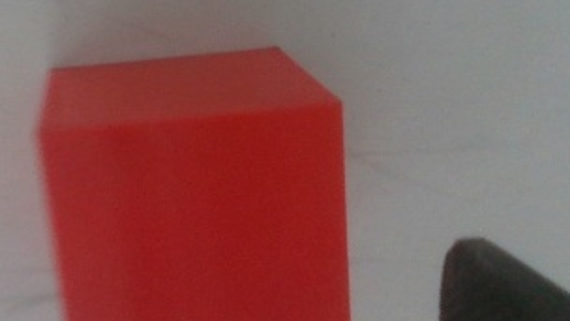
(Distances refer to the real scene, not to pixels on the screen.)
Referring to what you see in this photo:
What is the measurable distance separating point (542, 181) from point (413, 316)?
1.66 inches

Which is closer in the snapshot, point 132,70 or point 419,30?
point 132,70

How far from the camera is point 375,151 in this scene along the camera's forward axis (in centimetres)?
19.0

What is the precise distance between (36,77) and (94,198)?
0.044 meters

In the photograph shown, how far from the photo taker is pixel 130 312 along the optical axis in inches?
5.37

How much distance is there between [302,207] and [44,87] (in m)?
0.058

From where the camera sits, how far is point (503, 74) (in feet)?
0.633

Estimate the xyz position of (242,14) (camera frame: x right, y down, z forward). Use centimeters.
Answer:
(-0.8, -3.0, 17.2)

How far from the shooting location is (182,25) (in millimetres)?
168

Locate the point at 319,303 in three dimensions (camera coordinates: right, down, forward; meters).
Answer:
(0.006, 0.024, 0.151)

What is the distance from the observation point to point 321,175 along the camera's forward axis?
5.69 inches

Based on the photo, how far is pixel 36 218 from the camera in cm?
17.2

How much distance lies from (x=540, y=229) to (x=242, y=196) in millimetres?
95

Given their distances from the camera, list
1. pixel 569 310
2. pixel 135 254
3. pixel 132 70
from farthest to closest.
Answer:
pixel 132 70, pixel 135 254, pixel 569 310

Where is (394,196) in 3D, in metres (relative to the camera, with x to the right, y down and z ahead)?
(0.024, 0.008, 0.192)

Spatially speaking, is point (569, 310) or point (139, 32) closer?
point (569, 310)

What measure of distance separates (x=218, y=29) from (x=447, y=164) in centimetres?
6.0

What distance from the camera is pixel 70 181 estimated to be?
0.128 meters

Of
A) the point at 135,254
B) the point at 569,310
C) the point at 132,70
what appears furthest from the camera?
the point at 132,70

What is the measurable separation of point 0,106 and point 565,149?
125mm

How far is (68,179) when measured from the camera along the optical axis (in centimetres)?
12.8

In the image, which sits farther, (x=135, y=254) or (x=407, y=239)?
(x=407, y=239)

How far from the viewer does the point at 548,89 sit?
0.197m
